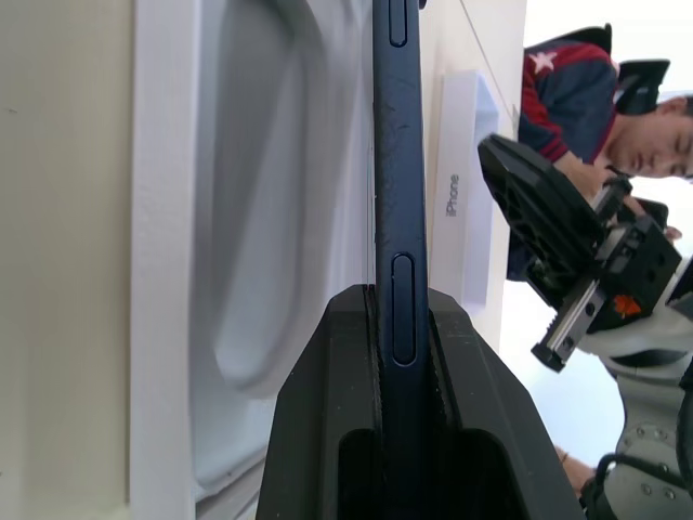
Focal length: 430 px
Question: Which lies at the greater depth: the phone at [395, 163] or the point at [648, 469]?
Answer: The point at [648, 469]

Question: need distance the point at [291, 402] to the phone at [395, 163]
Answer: About 0.045 m

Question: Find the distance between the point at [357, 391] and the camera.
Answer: About 0.060 m

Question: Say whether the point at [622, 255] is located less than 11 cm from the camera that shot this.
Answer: No

